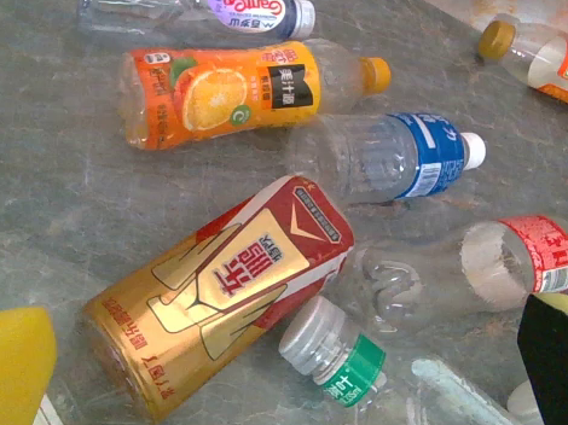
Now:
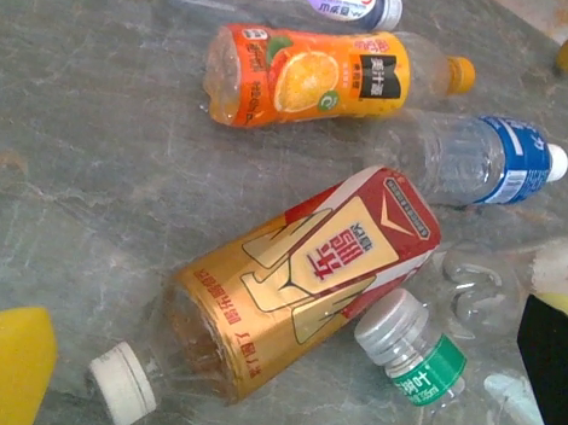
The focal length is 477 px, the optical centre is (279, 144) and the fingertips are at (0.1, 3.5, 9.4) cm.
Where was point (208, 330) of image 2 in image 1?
[115, 357]
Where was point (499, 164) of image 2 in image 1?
[413, 159]
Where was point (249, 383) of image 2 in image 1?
[163, 404]
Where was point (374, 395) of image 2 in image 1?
[307, 397]
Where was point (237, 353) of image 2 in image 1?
[145, 377]
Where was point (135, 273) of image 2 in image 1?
[56, 307]
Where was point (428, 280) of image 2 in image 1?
[354, 280]
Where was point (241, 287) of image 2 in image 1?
[147, 312]
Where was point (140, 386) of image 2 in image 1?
[51, 423]
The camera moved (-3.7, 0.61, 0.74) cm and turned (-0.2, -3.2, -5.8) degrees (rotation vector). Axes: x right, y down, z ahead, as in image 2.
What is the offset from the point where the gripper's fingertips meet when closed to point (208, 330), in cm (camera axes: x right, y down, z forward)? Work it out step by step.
In image 1: (115, 357)
Lens distortion: small
Corrected for the turn = (115, 357) rotated by (0.2, 3.2, 5.8) degrees = (124, 335)
Parallax in x = 124 - 208 = -84 px
Pixels from centre = 124 - 279 = -155 px
Depth = (focal length × move right - pixels from centre × move ahead) / parallax = (477 × (-3.7) - (-155) × 0.74) / (-84) = (-1764.9 - (-114.7)) / (-84) = -1650.2 / (-84) = 19.6 cm
Right of the camera = (x - centre x) × depth / focal length = (208 - 279) × 19.6 / 477 = -2.9 cm
Down from the camera = (y - centre y) × depth / focal length = (330 - 144) × 19.6 / 477 = 7.6 cm
Offset = (right, down, depth) - fingertips = (-2.9, 7.6, 19.6) - (0.1, 3.5, 9.4) = (-3.0, 4.1, 10.2) cm
If I closed now, would that point be between the fingertips? no
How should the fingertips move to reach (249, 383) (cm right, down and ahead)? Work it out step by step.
In image 1: (163, 404)
Lens distortion: small
Corrected for the turn = (163, 404) rotated by (0.2, 3.2, 5.8) degrees = (166, 387)
Parallax in x = 166 - 249 = -83 px
Pixels from centre = 166 - 279 = -113 px
Depth = (focal length × move right - pixels from centre × move ahead) / parallax = (477 × (-3.7) - (-113) × 0.74) / (-83) = (-1764.9 - (-83.62)) / (-83) = -1681.28 / (-83) = 20.3 cm
Right of the camera = (x - centre x) × depth / focal length = (249 - 279) × 20.3 / 477 = -1.3 cm
Down from the camera = (y - centre y) × depth / focal length = (383 - 144) × 20.3 / 477 = 10.2 cm
Offset = (right, down, depth) - fingertips = (-1.3, 10.2, 20.3) - (0.1, 3.5, 9.4) = (-1.4, 6.7, 10.9) cm
If I closed now, would that point be between the fingertips? no
